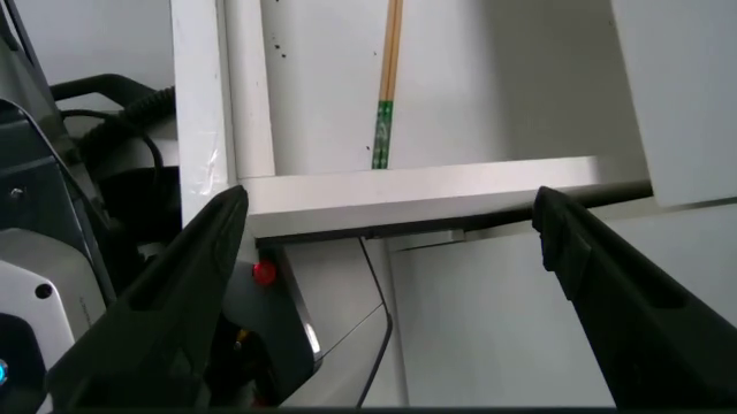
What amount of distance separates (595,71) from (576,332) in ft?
0.927

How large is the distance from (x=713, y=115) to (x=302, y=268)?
381 mm

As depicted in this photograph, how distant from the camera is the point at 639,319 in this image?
0.074 metres

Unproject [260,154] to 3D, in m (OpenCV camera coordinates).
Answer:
(-0.051, -0.027, 0.182)

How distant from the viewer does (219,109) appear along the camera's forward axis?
5.77 inches

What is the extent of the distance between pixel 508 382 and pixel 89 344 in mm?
330

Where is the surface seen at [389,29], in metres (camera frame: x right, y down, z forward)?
(0.024, -0.170, 0.348)

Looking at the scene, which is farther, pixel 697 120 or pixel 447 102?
pixel 447 102

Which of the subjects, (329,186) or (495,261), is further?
(495,261)

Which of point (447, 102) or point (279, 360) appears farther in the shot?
point (279, 360)

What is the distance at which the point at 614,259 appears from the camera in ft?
0.293

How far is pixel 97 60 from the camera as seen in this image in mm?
643

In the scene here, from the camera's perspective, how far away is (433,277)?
452 millimetres

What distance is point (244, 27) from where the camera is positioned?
188mm

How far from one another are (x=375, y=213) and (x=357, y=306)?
256mm

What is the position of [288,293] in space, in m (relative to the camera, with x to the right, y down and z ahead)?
(-0.088, 0.098, 0.433)

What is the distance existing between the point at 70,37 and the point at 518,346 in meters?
0.839

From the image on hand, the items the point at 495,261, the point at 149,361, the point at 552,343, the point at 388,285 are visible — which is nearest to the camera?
the point at 149,361

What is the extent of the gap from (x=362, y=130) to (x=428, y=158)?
65mm

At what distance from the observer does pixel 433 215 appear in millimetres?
254

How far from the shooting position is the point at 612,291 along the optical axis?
8.3 cm

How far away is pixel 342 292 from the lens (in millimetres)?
449

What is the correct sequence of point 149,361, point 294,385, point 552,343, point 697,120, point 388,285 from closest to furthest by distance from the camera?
point 149,361 → point 697,120 → point 552,343 → point 294,385 → point 388,285
